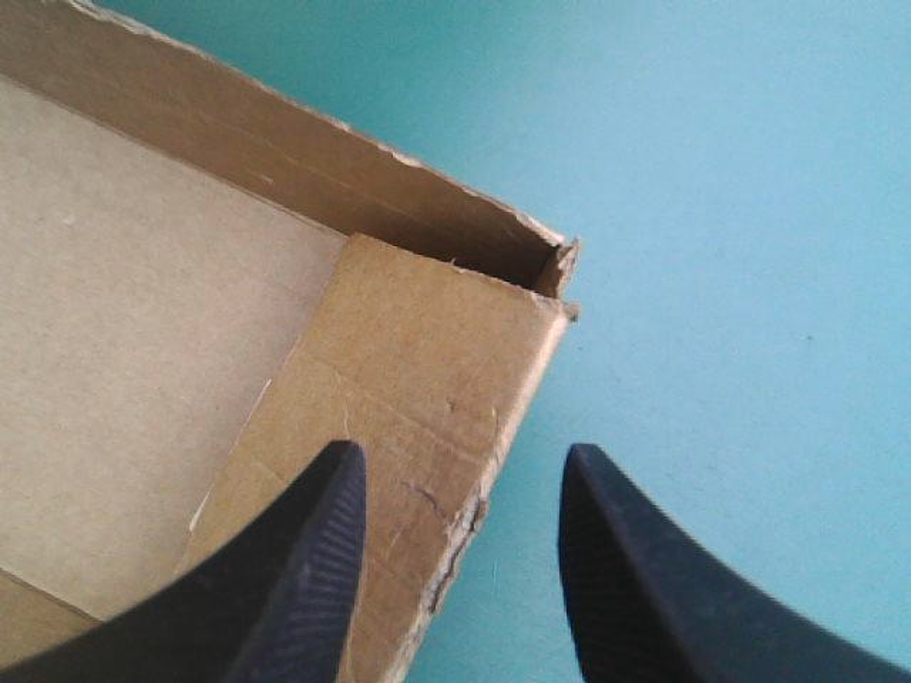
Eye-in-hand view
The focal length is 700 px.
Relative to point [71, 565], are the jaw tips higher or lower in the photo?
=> higher
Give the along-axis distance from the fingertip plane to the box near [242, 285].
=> 165 millimeters
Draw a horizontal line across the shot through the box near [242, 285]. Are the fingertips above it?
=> no
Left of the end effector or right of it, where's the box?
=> left
